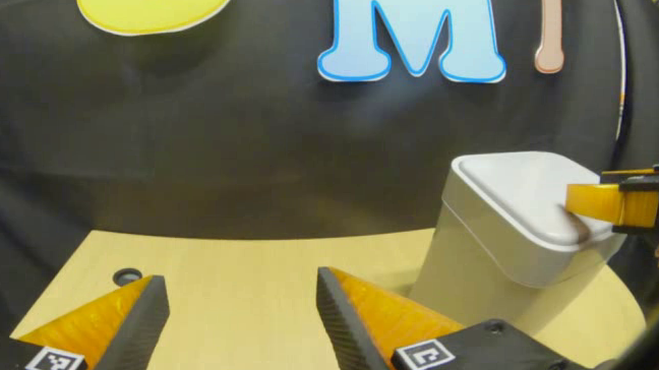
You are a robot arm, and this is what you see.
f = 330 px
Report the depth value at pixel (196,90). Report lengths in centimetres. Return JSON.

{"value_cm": 47.8}

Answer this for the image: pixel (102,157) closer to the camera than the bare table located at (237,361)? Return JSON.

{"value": false}

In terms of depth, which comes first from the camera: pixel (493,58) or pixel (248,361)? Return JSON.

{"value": "pixel (248,361)"}

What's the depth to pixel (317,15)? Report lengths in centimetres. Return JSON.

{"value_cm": 46.7}

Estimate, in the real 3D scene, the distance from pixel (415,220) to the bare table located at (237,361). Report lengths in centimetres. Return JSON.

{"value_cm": 50.7}

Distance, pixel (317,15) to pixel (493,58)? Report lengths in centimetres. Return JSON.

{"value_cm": 37.3}

